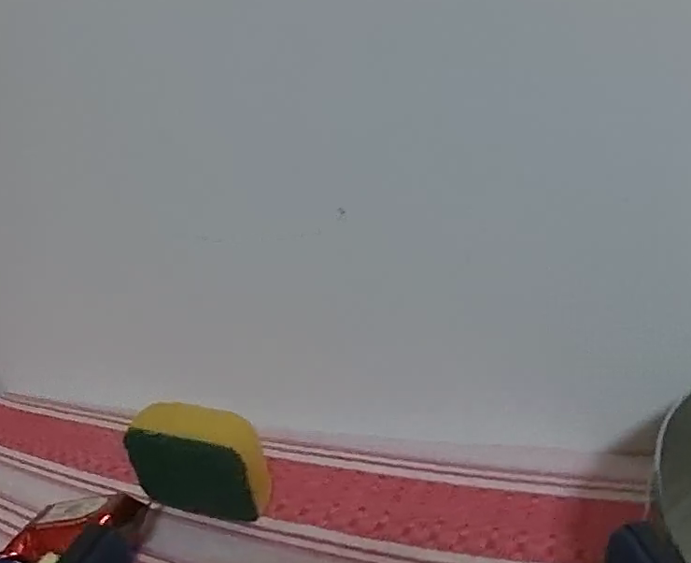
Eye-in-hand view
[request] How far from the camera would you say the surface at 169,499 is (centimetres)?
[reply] 28.3cm
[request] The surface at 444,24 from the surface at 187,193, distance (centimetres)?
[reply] 18.2cm
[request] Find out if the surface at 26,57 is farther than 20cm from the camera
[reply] yes
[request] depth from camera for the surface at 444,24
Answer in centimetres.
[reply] 26.8cm
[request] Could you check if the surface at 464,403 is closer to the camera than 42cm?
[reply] yes
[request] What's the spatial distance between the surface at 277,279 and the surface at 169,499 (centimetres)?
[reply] 14.2cm
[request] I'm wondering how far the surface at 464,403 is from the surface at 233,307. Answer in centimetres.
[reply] 15.5cm
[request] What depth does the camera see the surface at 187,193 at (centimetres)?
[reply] 34.7cm
